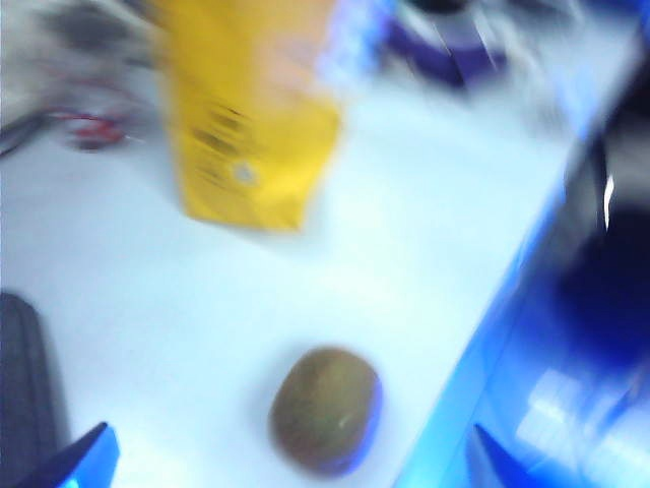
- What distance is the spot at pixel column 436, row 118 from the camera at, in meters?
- ~0.470 meters
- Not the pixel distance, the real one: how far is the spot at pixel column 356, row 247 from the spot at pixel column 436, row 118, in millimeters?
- ~189 millimeters
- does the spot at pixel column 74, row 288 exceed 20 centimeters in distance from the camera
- yes
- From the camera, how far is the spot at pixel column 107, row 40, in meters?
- ~0.442 meters
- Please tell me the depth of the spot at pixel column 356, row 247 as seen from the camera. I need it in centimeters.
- ~36.4 centimeters
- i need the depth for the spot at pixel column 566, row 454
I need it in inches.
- ~11.0 inches
